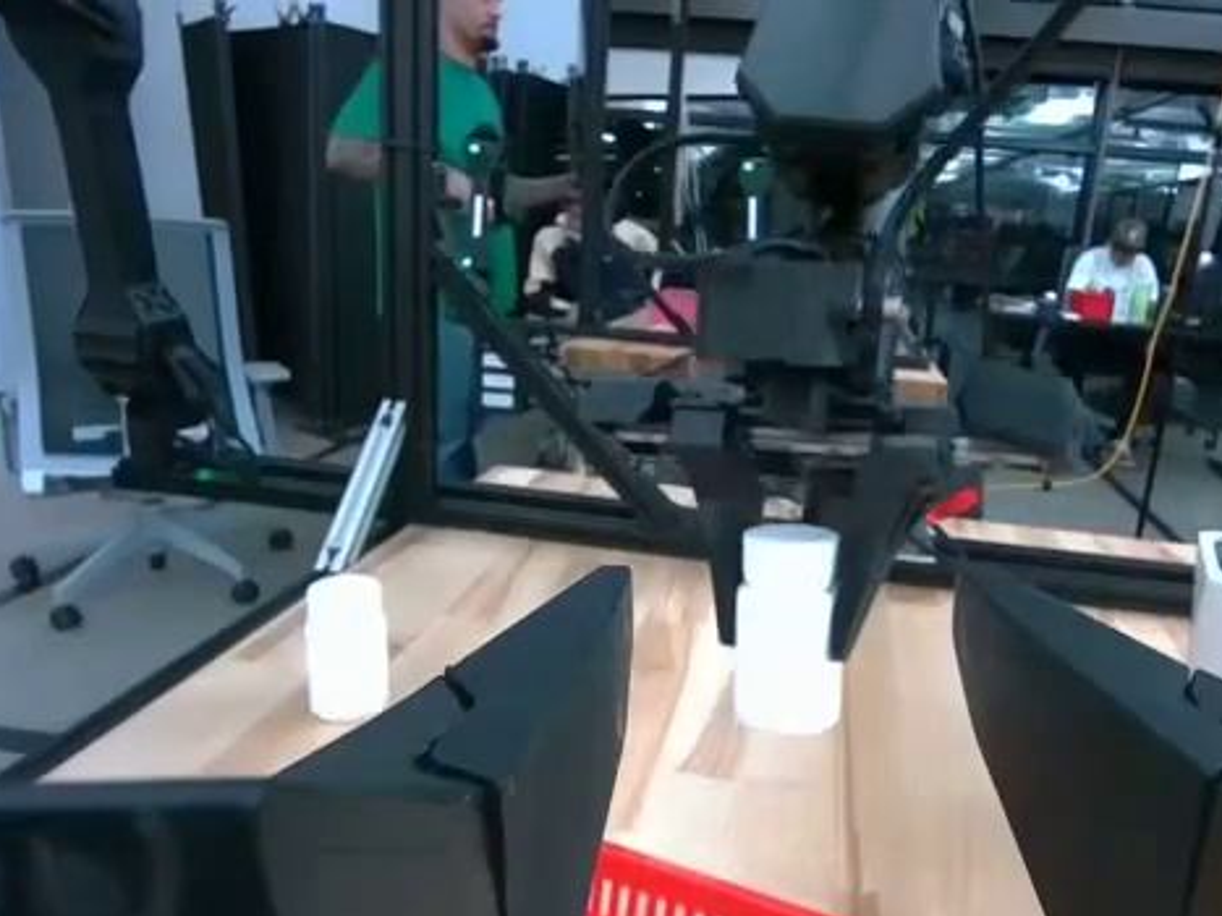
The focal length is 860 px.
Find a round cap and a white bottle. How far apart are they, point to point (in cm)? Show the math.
Round cap: pixel (786, 548), depth ≈ 30.9 cm
White bottle: pixel (786, 676), depth ≈ 32.3 cm
Difference across the image ≈ 5.0 cm
Depth difference = 32.3 − 30.9 = 1.4 cm
Total distance = √(difference across the image² + depth difference²) = √(5.0² + 1.4²) = 5.2 cm
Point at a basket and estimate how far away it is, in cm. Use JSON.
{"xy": [660, 904], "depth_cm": 28.1}
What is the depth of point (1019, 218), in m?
4.141
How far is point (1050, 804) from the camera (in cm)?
8.3
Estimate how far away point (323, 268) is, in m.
3.434
